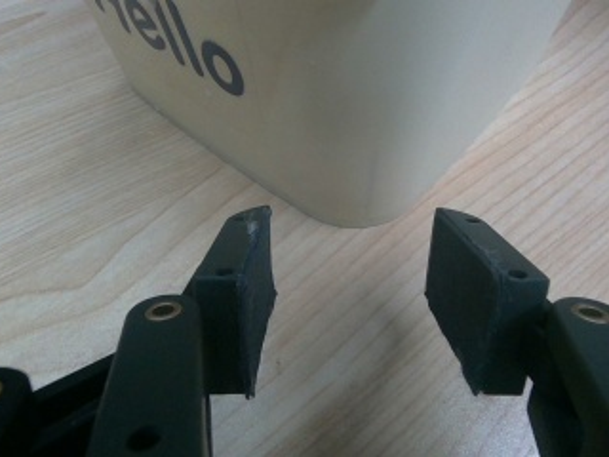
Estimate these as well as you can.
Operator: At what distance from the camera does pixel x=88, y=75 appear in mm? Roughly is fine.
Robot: About 184 mm.
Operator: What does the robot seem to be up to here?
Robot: The open gripper seems to be approaching a cream container, perhaps to grasp it.
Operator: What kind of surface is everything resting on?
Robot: A light wood-grain surface
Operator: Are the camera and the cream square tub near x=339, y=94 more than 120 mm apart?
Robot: no
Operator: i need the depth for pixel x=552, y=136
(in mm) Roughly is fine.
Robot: 153 mm or so.
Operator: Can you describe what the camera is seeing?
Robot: Two black gripper fingers are open in the foreground over a pale wood-grain surface. Just beyond them is the rounded corner of a cream container with dark lettering on its side, and its top is out of view.
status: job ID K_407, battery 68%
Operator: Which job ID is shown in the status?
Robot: The job ID is K_407.
